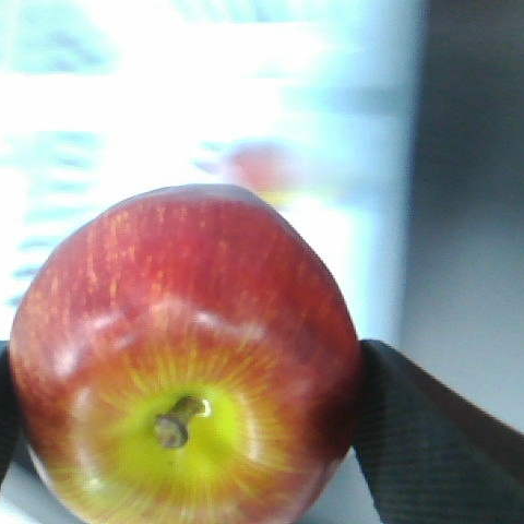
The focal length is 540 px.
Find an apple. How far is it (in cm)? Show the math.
Pixel: (186, 359)
Edge pixels: (10, 354), (360, 354)
Apparent span = 360 - 10 = 350 px
Real span ≈ 6.9 cm
Distance from the camera = focal length * real span / apparent span = 540 * 6.9 / 350 = 10.6 cm
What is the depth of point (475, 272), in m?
0.318
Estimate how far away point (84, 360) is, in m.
0.102
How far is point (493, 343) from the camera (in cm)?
31.2
